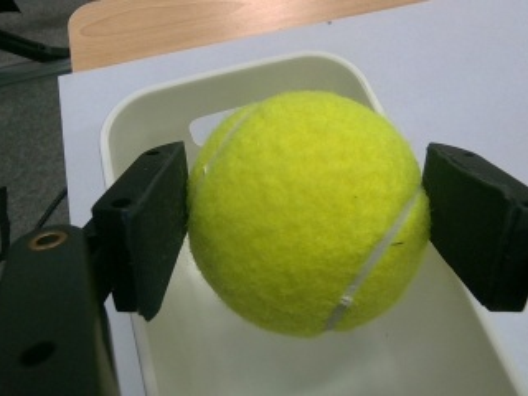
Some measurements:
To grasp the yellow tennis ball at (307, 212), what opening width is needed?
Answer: 6.6 cm
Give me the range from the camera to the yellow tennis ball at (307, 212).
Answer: 8.6 cm
